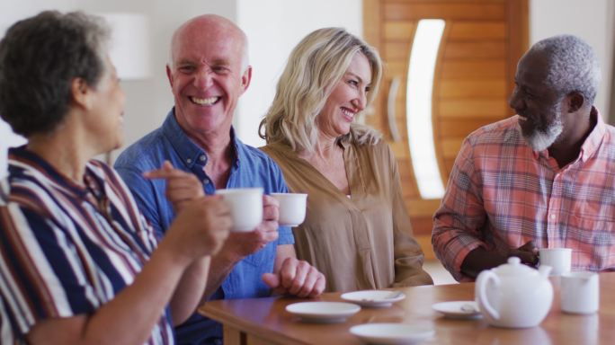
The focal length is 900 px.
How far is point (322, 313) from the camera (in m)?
1.84
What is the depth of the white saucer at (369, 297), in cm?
202.7
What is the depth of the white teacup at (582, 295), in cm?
190.4
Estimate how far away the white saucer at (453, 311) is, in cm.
186.2
